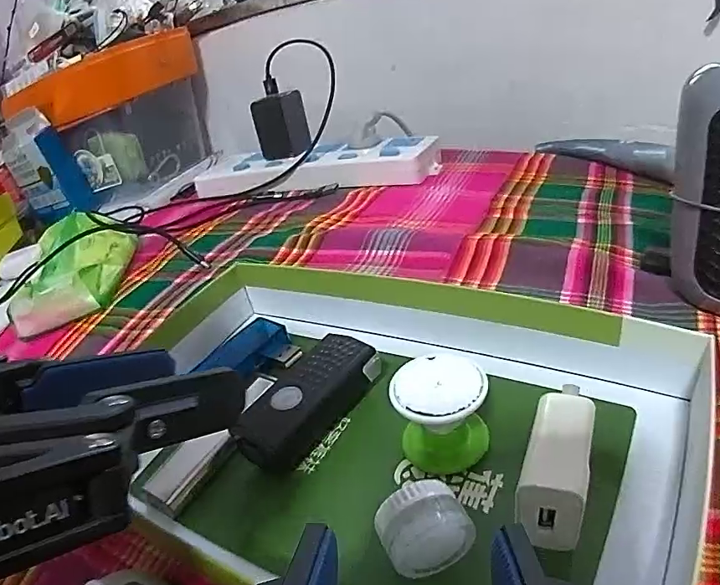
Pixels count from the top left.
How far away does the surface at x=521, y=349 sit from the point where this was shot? Approx. 215 mm.
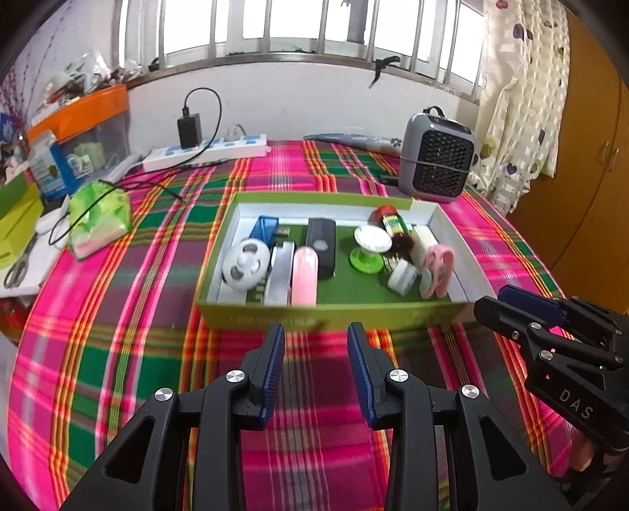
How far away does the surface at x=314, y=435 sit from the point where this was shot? Approx. 126 mm.
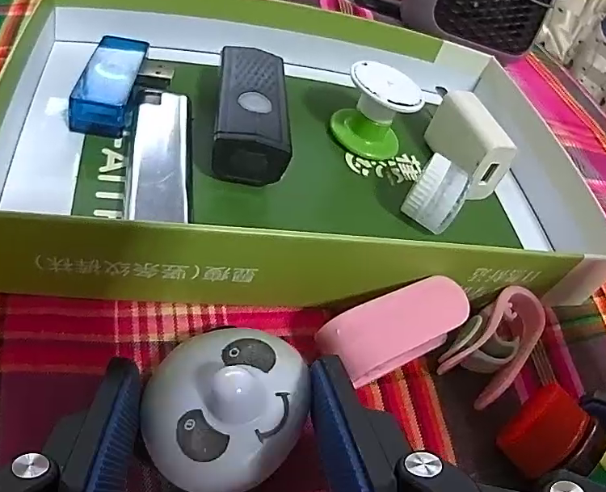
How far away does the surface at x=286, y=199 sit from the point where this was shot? Approx. 182 mm.
